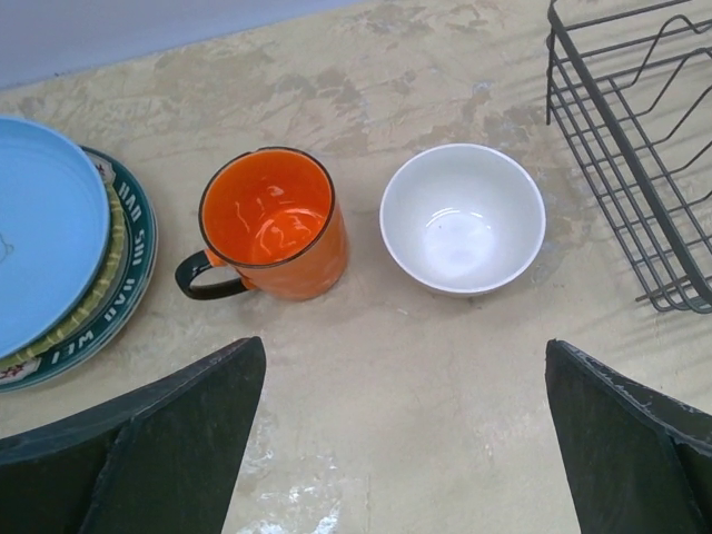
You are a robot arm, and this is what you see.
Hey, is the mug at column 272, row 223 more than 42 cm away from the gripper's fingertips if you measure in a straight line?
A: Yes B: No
B
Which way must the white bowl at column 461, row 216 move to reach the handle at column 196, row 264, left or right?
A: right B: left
B
